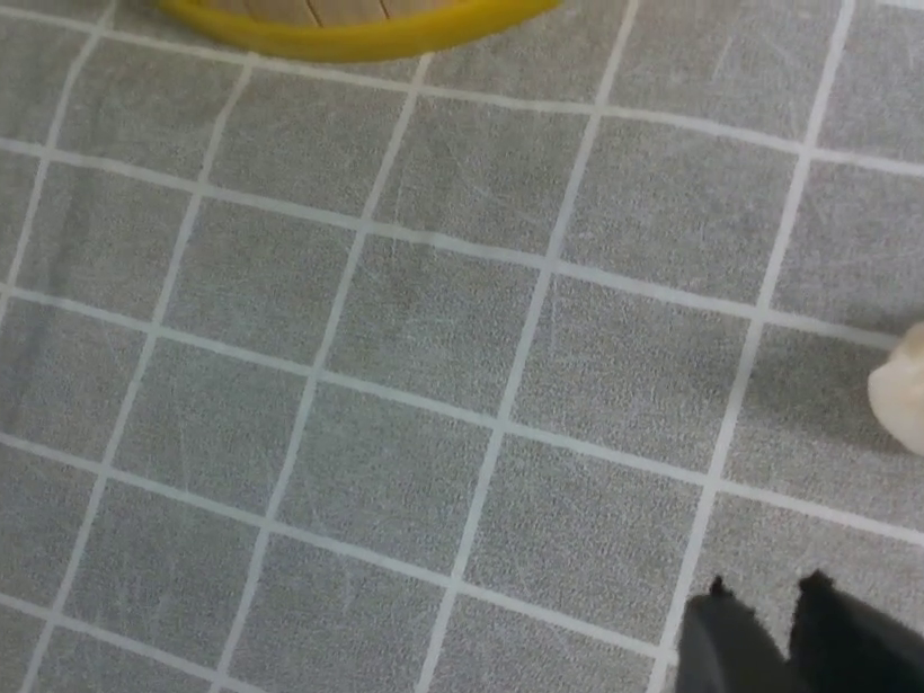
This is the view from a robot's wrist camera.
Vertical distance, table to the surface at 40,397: 0 mm
